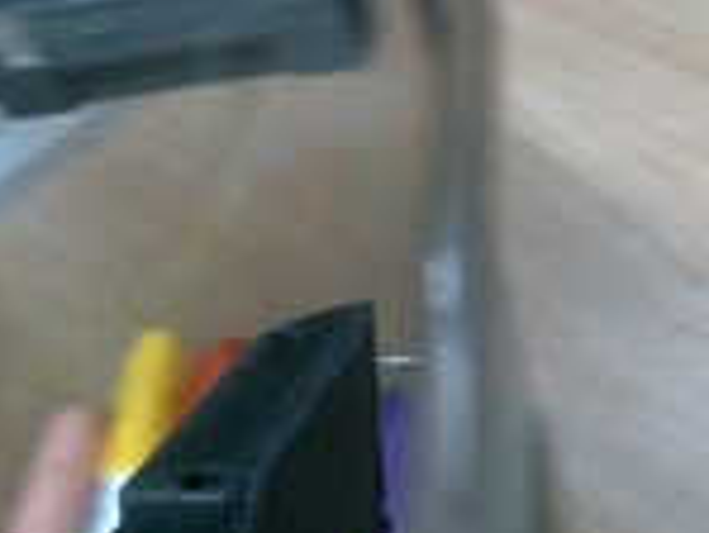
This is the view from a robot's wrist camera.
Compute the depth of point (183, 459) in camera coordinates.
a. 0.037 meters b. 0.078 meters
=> b
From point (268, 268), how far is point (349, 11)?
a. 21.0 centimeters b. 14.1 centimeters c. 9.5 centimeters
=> b
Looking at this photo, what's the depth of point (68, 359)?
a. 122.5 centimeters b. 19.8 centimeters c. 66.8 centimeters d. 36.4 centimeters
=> d
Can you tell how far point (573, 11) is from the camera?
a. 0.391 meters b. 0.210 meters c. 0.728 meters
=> a
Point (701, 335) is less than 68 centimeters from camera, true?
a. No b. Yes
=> b
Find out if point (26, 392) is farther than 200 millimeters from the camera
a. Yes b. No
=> a
